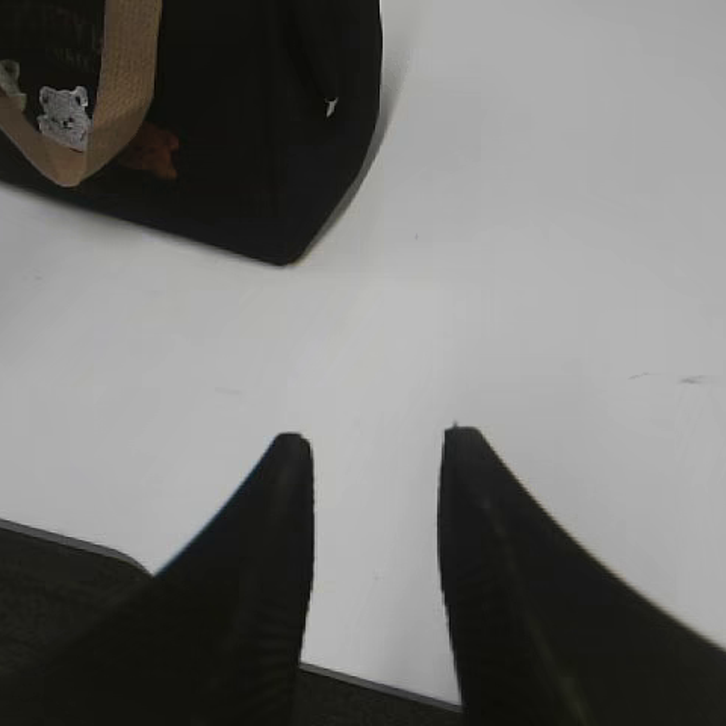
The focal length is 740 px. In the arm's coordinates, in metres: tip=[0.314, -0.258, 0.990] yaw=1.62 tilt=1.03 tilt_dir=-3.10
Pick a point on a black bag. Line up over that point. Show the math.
Black bag: pixel (247, 121)
Going straight down, the gripper lands at: (366, 709)
Error right in the picture ≈ -0.055 m
Error up in the picture ≈ 0.237 m
Picture right, in the arm's axes = (cos(yaw), sin(yaw)) = (cos(1.62), sin(1.62)) = (-0.049, 0.999)
Picture up, in the arm's axes = (-sin(yaw), cos(yaw)) = (-0.999, -0.049)
Move = error right × picture right + error up × picture up = -0.055 × (-0.049, 0.999) + 0.237 × (-0.999, -0.049) = (-0.234, -0.067) m
Target = tip + move = (0.314, -0.258) + (-0.234, -0.067) = (0.080, -0.325) m
Distance to move = √((-0.234)² + (-0.067)²) = 0.243 m
Lined up already (within 0.02 m)? 0.243 ≥ 0.02, so no
